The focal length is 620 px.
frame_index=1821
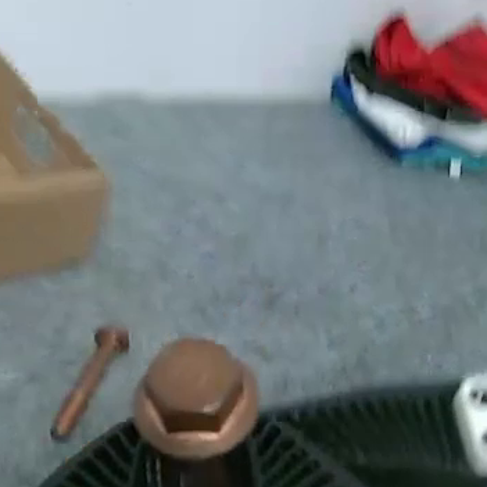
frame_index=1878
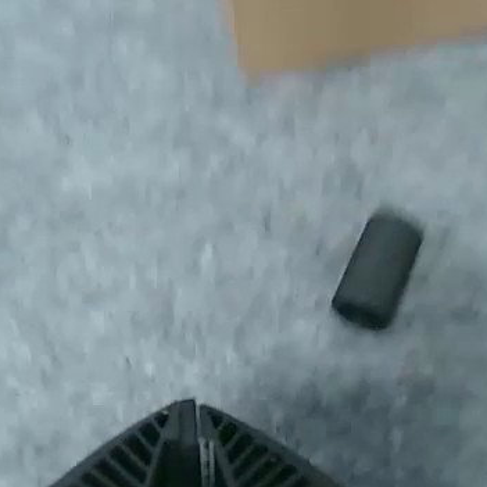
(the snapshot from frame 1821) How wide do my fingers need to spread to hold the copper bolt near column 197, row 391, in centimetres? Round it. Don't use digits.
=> Two centimetres
